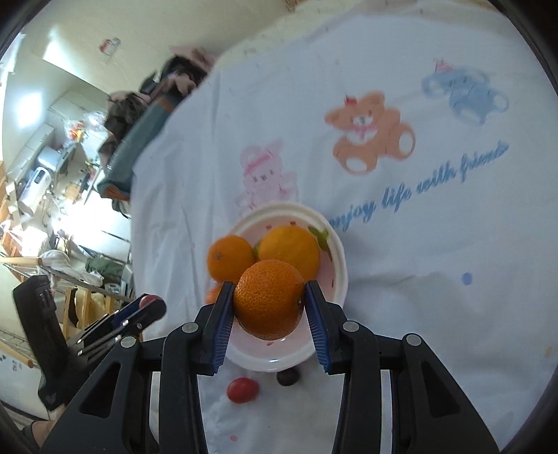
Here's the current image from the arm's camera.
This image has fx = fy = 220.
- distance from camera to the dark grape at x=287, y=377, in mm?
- 181 mm
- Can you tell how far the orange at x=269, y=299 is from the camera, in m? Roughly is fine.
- 0.10 m
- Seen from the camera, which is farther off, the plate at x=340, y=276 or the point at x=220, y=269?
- The point at x=220, y=269
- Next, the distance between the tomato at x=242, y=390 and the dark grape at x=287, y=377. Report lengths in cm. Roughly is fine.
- 6 cm
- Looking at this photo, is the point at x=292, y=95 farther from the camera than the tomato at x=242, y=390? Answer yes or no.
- Yes
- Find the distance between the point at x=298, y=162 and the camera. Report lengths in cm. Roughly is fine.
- 28 cm
